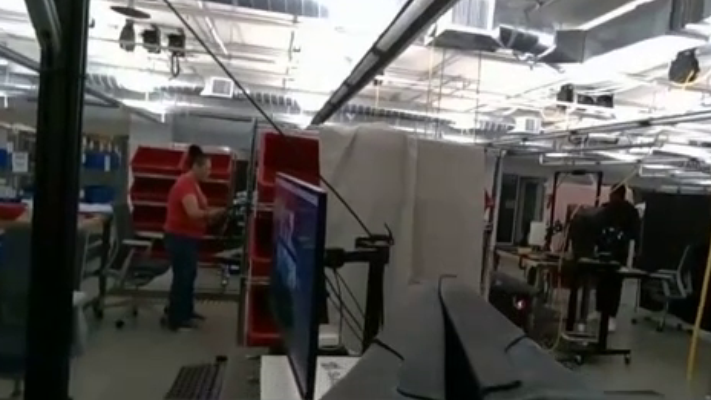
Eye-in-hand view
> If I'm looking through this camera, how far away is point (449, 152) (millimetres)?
Looks like 2334 millimetres.
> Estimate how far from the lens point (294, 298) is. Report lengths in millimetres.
Maybe 1110 millimetres.
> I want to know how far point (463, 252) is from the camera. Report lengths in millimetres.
2400 millimetres.
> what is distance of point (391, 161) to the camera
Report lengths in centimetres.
I'd say 223.6 centimetres.
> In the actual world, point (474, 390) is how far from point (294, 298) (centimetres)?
~107.2 centimetres
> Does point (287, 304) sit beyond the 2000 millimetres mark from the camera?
No.
